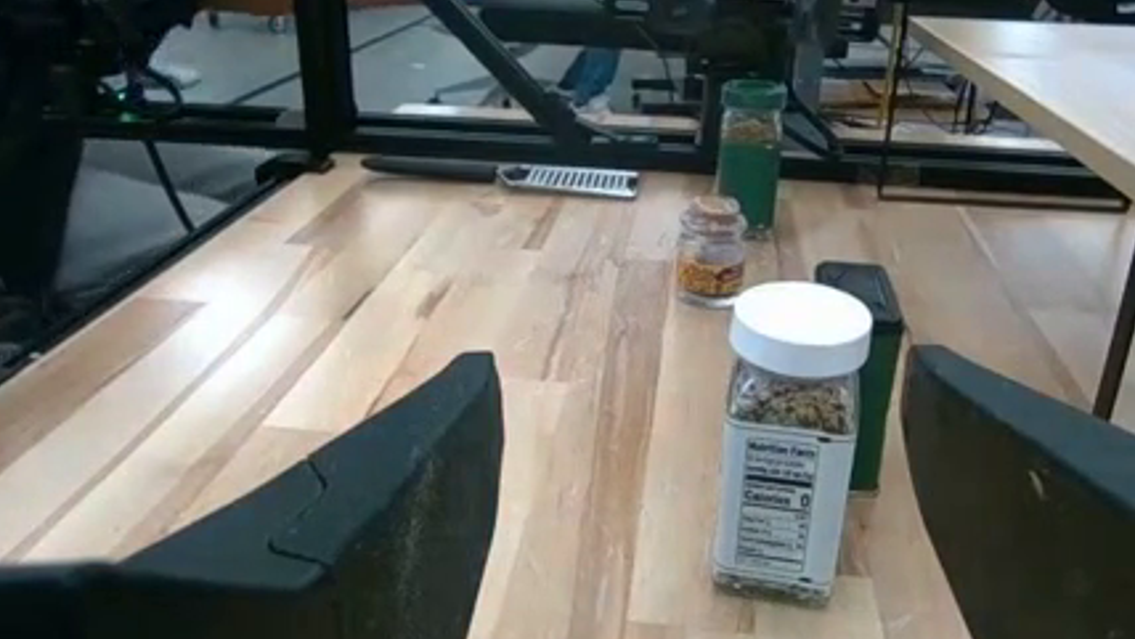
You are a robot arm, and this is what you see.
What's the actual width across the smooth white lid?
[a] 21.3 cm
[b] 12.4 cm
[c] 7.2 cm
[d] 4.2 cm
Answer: d
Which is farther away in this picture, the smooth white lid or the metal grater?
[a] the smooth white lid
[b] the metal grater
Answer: b
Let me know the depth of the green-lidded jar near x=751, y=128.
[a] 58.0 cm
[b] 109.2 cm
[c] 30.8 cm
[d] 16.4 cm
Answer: a
